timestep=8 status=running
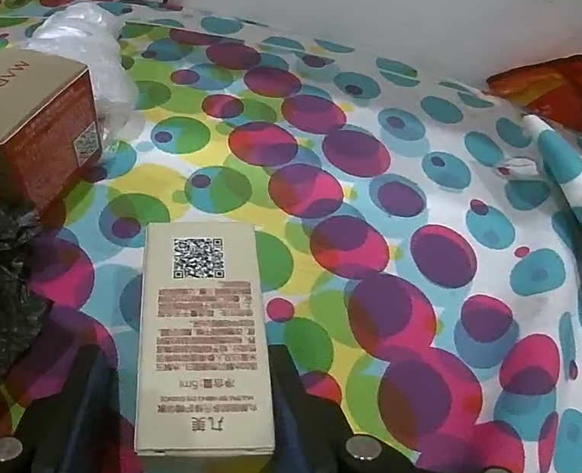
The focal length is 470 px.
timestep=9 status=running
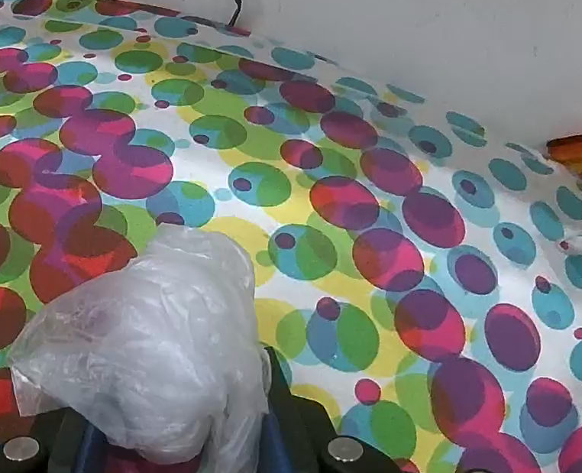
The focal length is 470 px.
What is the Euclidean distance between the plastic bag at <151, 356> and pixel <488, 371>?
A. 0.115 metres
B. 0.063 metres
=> A.
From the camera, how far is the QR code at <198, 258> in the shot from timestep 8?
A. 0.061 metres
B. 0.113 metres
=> B.
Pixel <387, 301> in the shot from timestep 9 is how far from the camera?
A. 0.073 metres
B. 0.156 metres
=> B.
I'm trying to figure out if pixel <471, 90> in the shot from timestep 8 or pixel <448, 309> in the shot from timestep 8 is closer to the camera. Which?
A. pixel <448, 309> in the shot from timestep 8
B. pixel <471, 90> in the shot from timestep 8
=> A.
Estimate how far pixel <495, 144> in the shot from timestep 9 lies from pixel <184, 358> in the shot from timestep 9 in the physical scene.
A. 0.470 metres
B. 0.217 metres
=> B.
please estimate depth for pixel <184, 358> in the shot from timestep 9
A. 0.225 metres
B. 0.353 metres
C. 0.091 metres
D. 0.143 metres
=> C.
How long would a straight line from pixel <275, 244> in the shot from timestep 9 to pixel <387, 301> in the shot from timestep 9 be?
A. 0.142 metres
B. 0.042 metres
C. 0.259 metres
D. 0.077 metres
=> B.
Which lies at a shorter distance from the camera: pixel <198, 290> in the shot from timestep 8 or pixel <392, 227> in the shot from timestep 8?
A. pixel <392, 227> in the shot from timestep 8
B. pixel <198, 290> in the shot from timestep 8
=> B.
